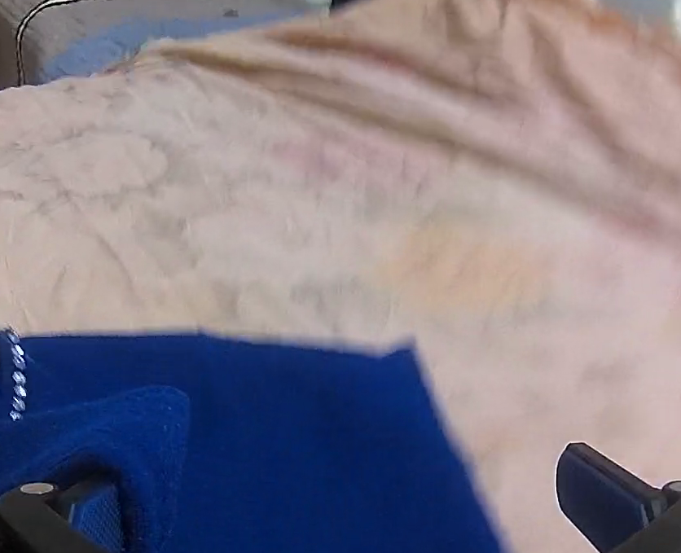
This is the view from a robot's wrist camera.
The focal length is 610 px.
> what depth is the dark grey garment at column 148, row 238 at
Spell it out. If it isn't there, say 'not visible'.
not visible
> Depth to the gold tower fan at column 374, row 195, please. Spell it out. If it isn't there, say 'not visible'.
not visible
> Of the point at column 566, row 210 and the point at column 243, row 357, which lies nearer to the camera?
The point at column 243, row 357
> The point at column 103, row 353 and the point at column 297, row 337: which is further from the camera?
The point at column 297, row 337
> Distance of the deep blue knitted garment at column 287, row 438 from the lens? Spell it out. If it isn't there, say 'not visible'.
Two hundred thirty-seven millimetres
